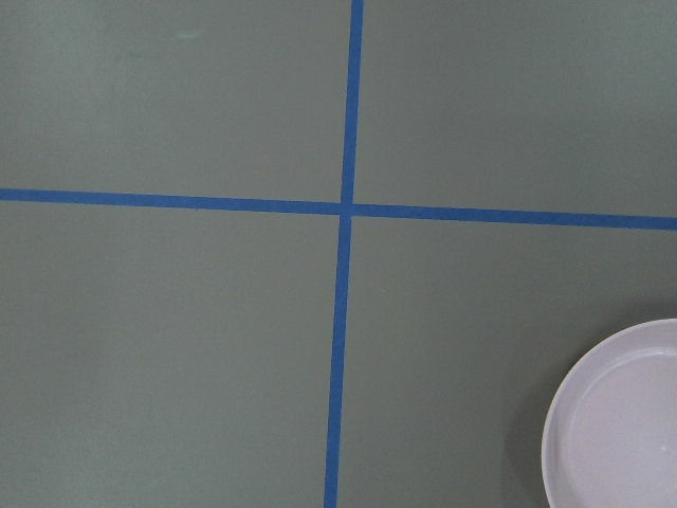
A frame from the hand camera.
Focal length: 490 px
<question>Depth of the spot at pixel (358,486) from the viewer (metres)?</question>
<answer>The camera sees the spot at pixel (358,486) at a depth of 0.383 metres.</answer>
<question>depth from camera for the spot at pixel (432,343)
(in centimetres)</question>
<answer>The distance between the lens and the spot at pixel (432,343) is 38.6 centimetres.</answer>
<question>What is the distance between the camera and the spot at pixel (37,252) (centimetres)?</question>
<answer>Looking through the camera, the spot at pixel (37,252) is about 41.1 centimetres away.</answer>
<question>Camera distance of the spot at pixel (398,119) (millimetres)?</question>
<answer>The spot at pixel (398,119) has a depth from the camera of 400 millimetres.</answer>
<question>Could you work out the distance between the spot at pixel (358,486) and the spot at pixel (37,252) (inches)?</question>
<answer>Going straight from the spot at pixel (358,486) to the spot at pixel (37,252) covers 12.8 inches.</answer>
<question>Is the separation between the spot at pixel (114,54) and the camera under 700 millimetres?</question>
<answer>yes</answer>
